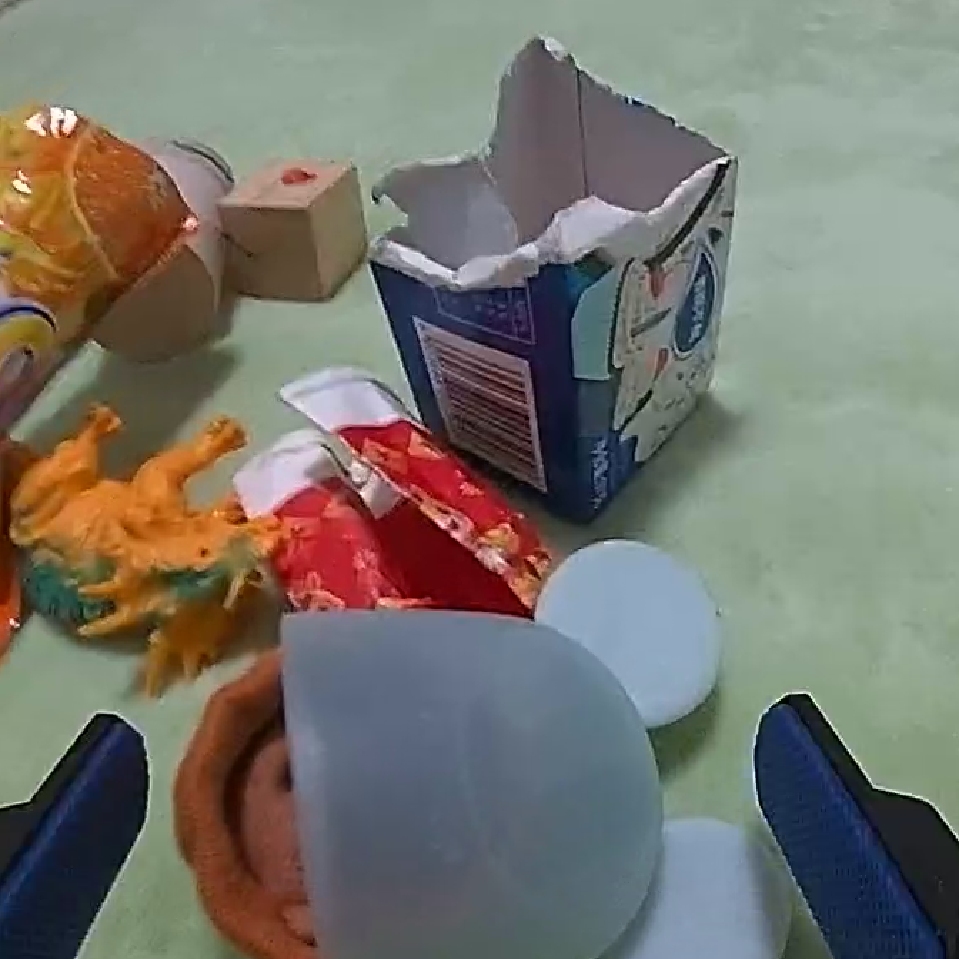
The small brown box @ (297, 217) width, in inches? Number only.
2
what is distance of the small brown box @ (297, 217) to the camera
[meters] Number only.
0.26
